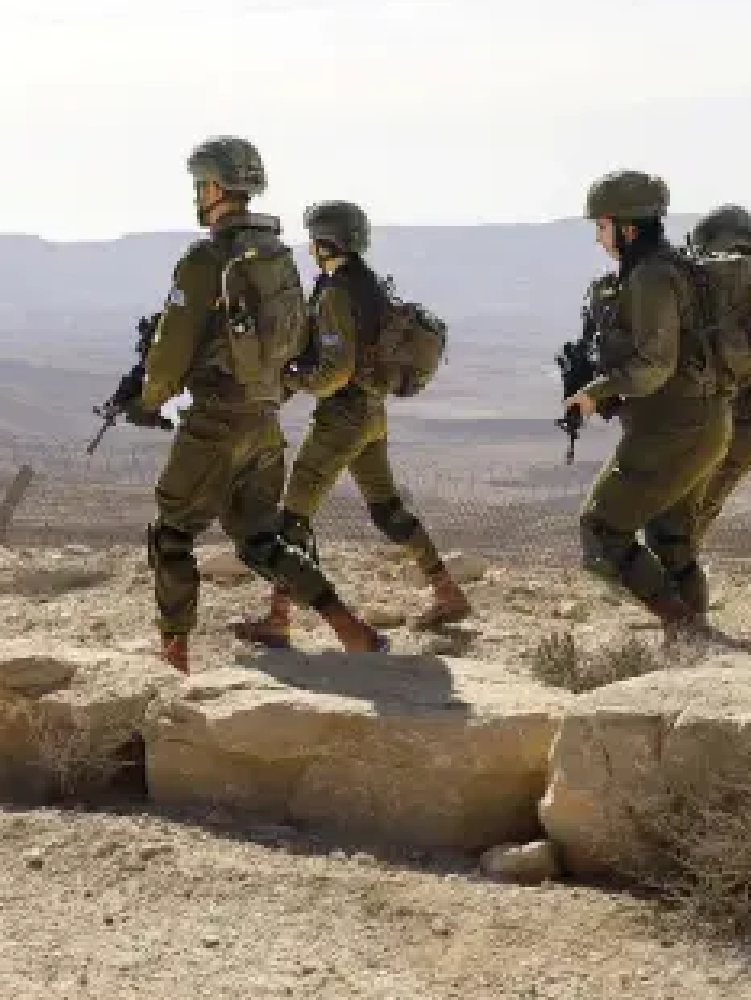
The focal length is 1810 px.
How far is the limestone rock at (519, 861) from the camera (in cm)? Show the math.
Edges: (479, 869), (559, 859)
Real size ≈ 21.0 cm
Apparent size = √((559 − 479)² + (869 − 859)²) = 81 px
Depth = focal length × real size / apparent size = 1810 × 21.0 / 81 = 469.3 cm
